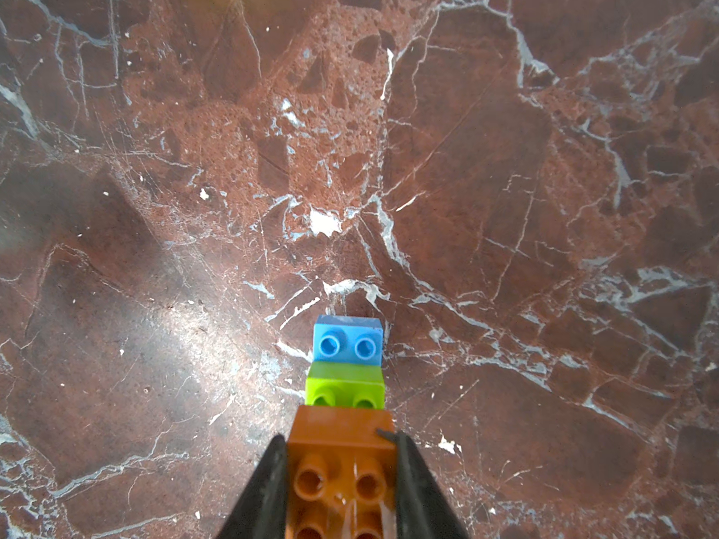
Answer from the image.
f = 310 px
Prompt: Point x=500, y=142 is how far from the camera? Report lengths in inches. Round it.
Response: It's 8 inches away.

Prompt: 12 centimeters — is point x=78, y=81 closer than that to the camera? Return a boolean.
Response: False

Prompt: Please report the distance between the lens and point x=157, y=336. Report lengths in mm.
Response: It's roughly 198 millimeters from the lens.

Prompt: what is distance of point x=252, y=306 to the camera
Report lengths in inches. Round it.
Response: Roughly 8 inches from the viewpoint.

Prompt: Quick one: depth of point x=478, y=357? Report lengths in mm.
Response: Somewhere near 204 millimeters.

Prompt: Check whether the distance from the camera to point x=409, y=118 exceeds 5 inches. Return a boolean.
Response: True

